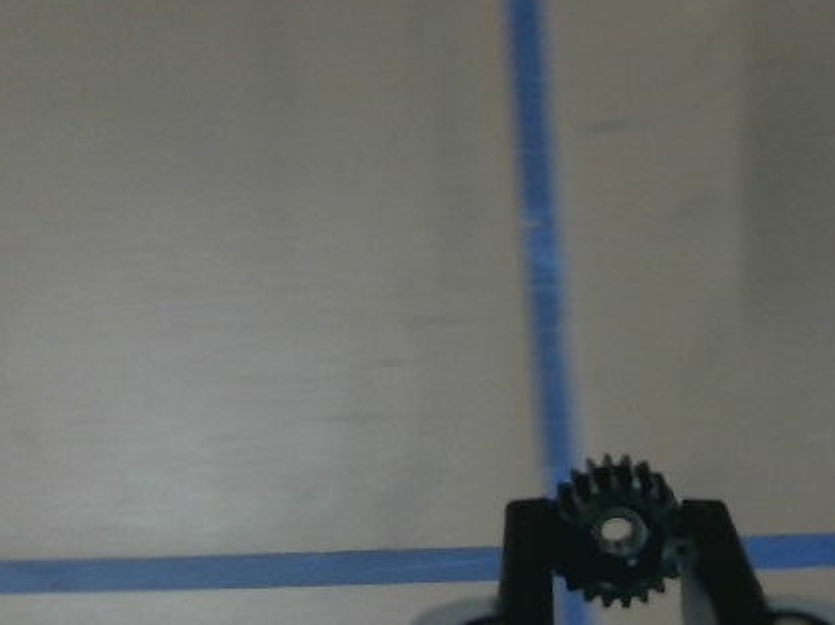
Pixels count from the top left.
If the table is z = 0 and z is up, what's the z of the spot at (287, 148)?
0.0 in
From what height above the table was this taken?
9.7 in
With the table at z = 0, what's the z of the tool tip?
3.6 in
